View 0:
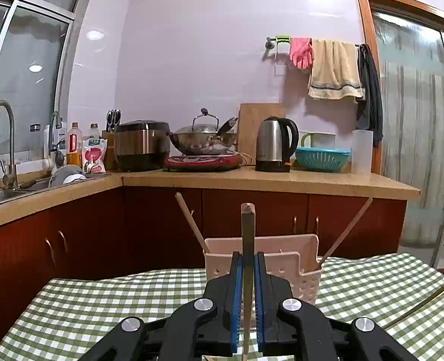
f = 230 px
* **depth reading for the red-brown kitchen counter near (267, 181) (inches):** 28.9
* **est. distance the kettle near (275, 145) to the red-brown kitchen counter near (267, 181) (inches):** 9.9
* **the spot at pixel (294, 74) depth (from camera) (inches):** 46.8
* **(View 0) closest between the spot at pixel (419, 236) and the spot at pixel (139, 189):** spot at pixel (139, 189)
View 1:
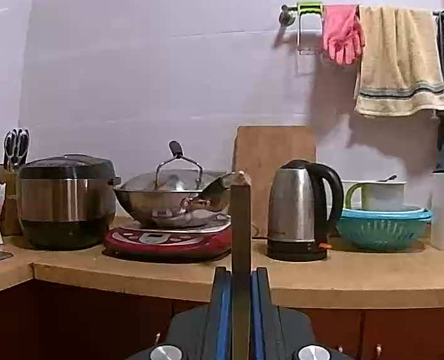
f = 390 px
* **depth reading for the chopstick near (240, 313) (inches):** 4.5
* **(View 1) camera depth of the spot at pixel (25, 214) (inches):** 36.7
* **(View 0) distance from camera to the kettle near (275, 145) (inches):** 36.5
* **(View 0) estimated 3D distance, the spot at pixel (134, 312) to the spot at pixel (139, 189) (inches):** 23.1
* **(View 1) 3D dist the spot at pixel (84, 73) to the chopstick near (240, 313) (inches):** 58.4
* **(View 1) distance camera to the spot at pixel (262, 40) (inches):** 49.7
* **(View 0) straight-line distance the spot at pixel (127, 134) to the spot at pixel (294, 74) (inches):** 37.0
